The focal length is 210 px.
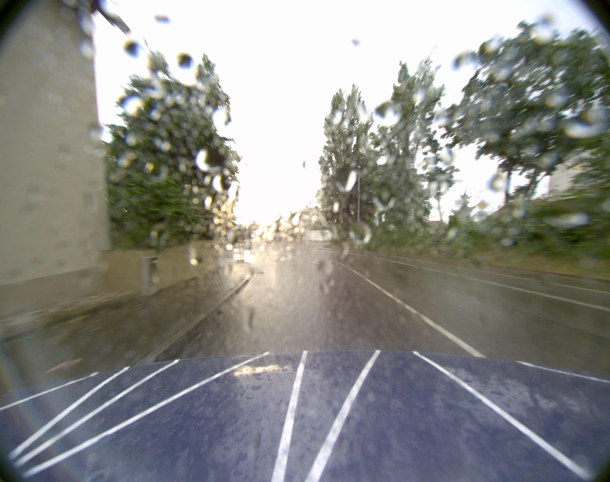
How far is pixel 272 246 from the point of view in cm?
3866

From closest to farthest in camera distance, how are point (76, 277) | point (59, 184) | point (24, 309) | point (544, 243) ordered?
point (24, 309)
point (59, 184)
point (76, 277)
point (544, 243)

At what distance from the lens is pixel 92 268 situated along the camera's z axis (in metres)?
5.63

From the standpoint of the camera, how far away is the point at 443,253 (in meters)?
13.0

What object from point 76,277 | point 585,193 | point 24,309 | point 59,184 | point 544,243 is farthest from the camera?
point 544,243

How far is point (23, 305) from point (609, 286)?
45.7 ft

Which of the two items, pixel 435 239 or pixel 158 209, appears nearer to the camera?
pixel 158 209

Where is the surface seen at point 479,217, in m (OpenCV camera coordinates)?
(8.51, -1.29, 10.54)

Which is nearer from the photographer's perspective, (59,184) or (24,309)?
(24,309)

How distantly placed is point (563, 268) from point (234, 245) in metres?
45.1

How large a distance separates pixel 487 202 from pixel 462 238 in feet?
9.66

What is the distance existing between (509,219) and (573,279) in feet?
14.2

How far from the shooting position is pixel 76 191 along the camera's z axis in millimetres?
5224

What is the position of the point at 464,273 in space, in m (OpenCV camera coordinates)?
(6.39, 1.21, 8.62)

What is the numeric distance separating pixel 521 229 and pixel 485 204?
1.79 metres

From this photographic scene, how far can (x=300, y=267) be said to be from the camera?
13.2 m

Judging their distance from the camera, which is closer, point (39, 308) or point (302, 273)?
point (39, 308)

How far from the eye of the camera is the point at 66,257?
499 centimetres

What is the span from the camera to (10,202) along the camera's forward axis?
4.01 metres

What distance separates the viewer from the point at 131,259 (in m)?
5.79

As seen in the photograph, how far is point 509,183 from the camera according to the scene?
15533mm

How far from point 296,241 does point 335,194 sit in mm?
23981

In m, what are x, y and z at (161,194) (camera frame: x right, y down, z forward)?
(-4.78, -1.60, 7.08)
